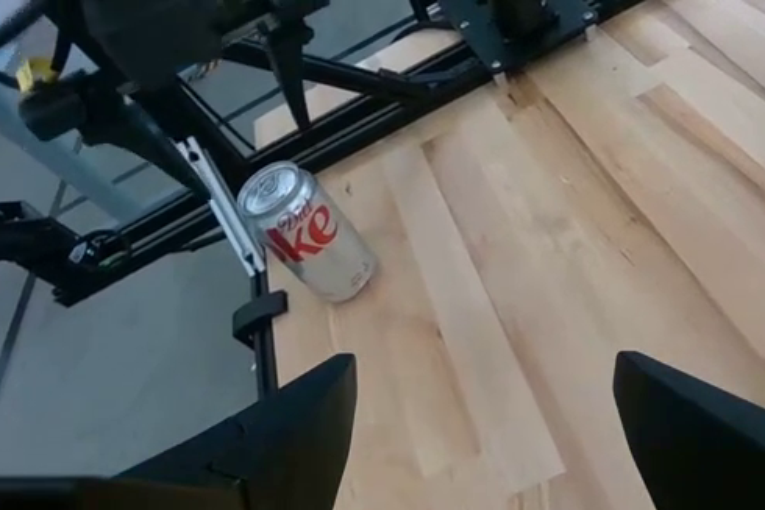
Question: Is the silver Diet Coke can near (x=300, y=225) less than 0.2 metres from the gripper's fingertips? Answer yes or no.
Answer: no

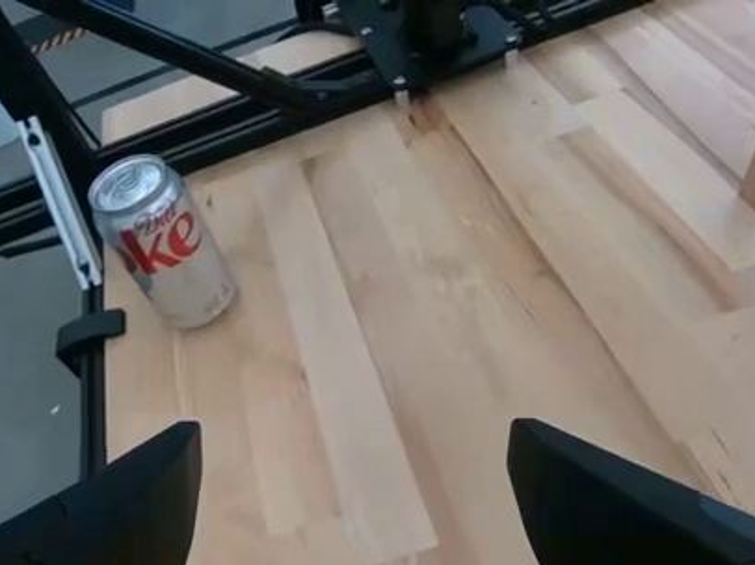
Question: Is the silver Diet Coke can near (x=151, y=225) less than 0.66 metres from the gripper's fingertips? Answer yes or no.
Answer: yes

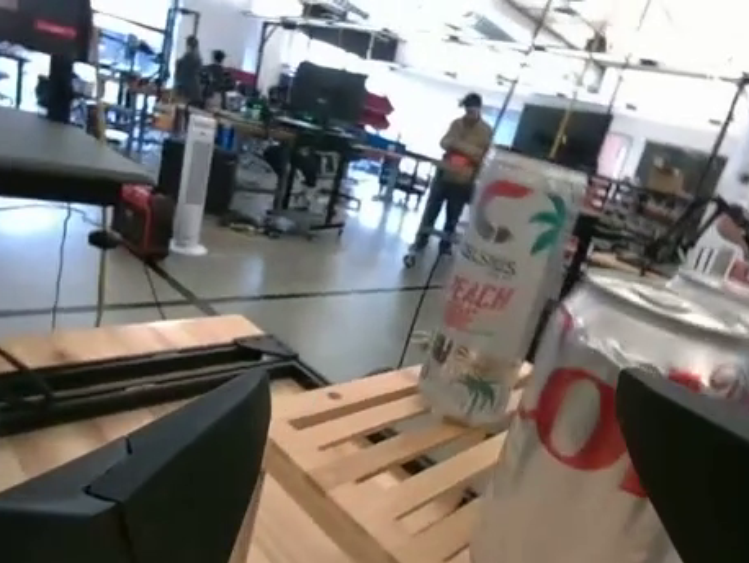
Question: Is the silver can near (x=728, y=297) less than 0.12 metres from the gripper's fingertips? Answer yes or no.
Answer: no

